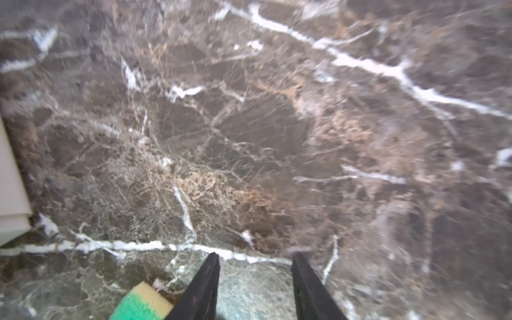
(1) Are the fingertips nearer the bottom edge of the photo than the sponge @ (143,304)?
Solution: No.
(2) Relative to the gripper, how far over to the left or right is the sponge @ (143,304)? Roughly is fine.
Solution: Should be 7 centimetres left.
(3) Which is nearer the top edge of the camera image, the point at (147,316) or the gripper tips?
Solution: The gripper tips are closer to the top edge than the point at (147,316).
